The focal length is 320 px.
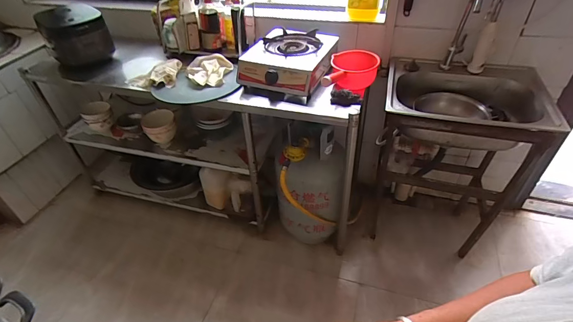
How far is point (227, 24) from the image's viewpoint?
140.0 centimetres

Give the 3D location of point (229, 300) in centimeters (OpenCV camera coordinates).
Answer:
(-25.3, 61.9, 144.1)

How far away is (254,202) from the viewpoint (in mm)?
1544

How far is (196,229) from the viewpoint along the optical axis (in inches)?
66.86

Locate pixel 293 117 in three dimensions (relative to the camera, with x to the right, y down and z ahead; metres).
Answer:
(0.024, -0.153, 1.139)

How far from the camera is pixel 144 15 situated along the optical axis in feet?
5.021

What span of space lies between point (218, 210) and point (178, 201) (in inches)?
9.71

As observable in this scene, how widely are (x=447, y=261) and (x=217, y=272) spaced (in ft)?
3.688

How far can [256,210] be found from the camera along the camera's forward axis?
5.127ft

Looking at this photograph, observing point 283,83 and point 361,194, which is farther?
point 361,194

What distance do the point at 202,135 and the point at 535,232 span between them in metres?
1.754

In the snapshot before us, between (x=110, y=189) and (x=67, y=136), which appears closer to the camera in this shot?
(x=67, y=136)

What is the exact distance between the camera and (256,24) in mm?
1408

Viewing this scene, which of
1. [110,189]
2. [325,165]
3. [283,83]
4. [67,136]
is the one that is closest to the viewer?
[283,83]

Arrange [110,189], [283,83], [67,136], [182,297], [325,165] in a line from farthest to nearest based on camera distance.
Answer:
[110,189] → [67,136] → [182,297] → [325,165] → [283,83]

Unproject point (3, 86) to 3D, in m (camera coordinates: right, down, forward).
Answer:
(-1.332, -0.353, 1.529)

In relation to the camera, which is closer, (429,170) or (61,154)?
(429,170)

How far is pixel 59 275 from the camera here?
1.568 metres

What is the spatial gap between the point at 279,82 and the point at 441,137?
2.007ft

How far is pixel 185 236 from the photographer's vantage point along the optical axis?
1683 mm

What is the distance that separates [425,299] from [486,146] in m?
0.725

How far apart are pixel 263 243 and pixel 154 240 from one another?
567 millimetres

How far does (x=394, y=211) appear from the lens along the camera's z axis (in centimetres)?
175.1
